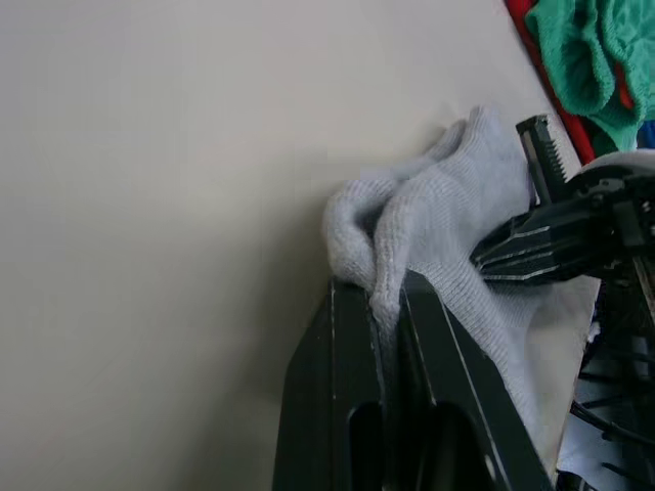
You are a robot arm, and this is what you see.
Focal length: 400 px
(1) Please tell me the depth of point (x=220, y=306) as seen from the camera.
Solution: Point (x=220, y=306) sits about 86 mm away.
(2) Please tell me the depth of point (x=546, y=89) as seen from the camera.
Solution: Point (x=546, y=89) sits about 283 mm away.
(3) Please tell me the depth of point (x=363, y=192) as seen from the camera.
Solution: Point (x=363, y=192) sits about 91 mm away.
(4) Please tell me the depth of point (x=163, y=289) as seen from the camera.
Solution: Point (x=163, y=289) sits about 80 mm away.
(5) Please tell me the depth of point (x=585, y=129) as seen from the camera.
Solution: Point (x=585, y=129) sits about 332 mm away.
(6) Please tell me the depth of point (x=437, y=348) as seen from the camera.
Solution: Point (x=437, y=348) sits about 64 mm away.
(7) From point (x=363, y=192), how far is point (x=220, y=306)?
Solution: approx 40 mm
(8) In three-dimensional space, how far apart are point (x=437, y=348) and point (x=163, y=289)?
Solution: About 54 mm.
